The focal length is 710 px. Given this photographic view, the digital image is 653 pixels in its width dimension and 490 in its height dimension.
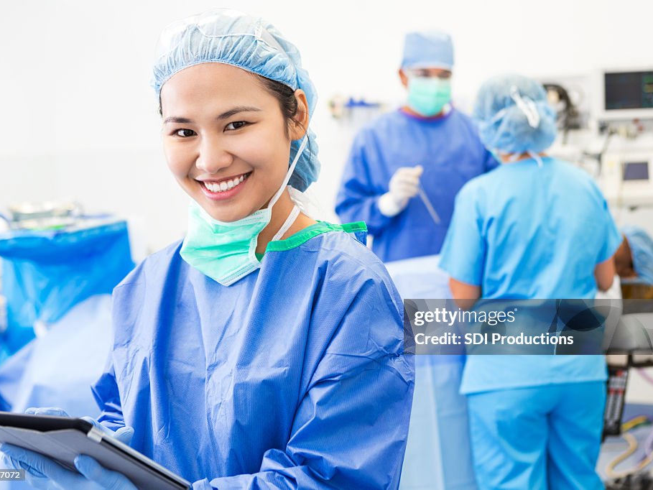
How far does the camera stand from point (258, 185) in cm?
102

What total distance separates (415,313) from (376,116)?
208cm

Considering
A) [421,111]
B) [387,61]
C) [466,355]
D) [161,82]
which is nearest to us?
[161,82]

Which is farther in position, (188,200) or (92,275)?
(188,200)

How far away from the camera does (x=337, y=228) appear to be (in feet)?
3.57

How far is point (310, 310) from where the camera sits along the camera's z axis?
3.13 ft

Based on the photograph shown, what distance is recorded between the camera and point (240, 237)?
3.50ft

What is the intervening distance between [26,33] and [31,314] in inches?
81.5

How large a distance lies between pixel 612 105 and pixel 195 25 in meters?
2.55

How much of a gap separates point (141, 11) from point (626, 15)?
2.32 meters

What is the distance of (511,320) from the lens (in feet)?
6.03

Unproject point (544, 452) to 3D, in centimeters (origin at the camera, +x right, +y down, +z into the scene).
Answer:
(58, 55, 187)

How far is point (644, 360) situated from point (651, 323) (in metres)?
0.33

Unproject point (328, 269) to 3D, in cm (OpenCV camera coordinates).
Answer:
(0, 3, 97)

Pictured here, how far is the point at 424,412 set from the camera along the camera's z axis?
77.2 inches

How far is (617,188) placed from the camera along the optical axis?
2.96 m

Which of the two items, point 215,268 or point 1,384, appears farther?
point 1,384

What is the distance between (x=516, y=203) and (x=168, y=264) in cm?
99

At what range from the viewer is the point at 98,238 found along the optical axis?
2175 millimetres

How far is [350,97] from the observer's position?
3597mm

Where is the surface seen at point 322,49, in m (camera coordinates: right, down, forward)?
(-0.02, -1.00, 3.64)

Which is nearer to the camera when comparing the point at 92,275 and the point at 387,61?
the point at 92,275

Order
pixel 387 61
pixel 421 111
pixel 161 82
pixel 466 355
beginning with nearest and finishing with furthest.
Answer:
pixel 161 82 < pixel 466 355 < pixel 421 111 < pixel 387 61
